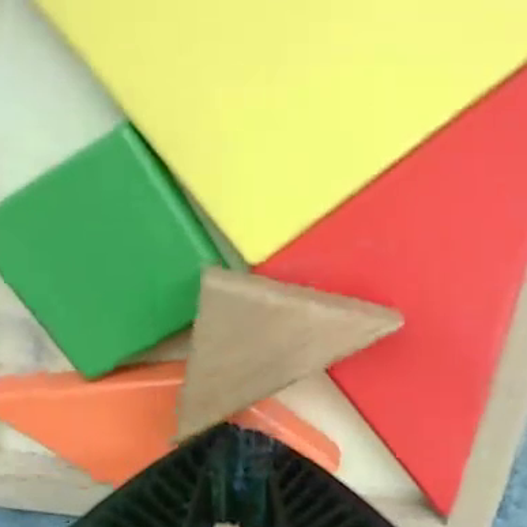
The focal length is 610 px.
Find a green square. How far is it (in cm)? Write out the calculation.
Pixel: (90, 252)
Edge pixels: (46, 172), (158, 341)
Size in pixels = √((158 - 46)² + (341 - 172)²) = 203 px
Actual size ≈ 3.5 cm
Distance = focal length · actual size / size in pixels = 610 · 3.5 / 203 = 10.5 cm
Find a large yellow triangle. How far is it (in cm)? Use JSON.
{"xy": [293, 97], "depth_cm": 9.8}
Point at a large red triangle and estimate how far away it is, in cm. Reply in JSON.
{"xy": [471, 298], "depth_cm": 11.2}
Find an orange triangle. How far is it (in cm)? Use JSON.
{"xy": [90, 416], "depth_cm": 12.3}
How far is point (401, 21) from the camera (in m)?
0.093
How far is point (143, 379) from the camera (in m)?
0.120
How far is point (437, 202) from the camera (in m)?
0.105
